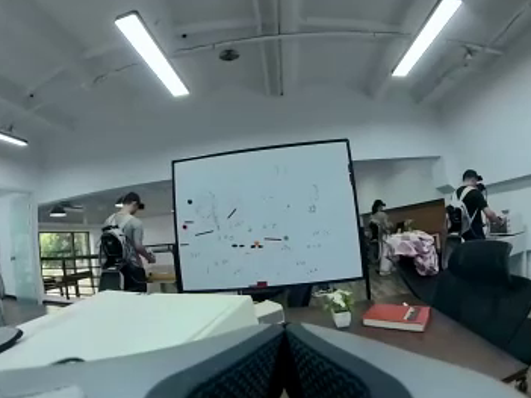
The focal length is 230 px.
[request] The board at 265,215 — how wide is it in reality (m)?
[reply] 1.203m.
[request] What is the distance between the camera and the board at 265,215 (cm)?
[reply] 144.3cm.
